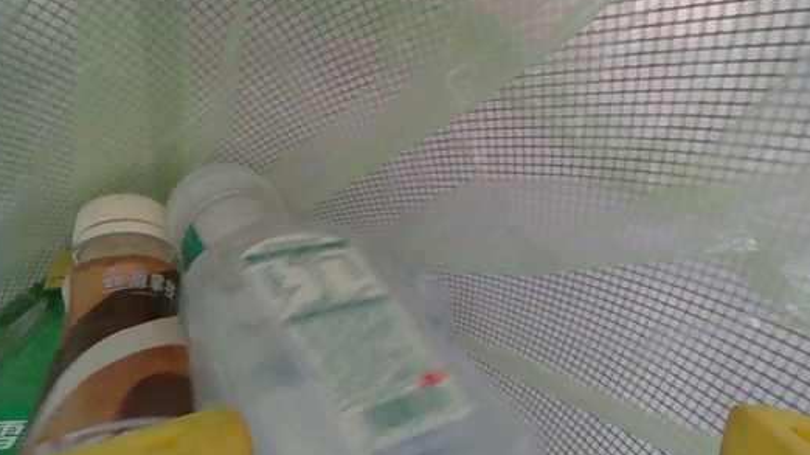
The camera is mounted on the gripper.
Scanning the camera image from right to left, does the brown bottle located at (124,244) show up earlier than the gripper?

no

If the gripper slid straight sideways into the brown bottle located at (124,244), which side of the brown bottle located at (124,244), as the camera sees it, would not take the hit, right or left?

left

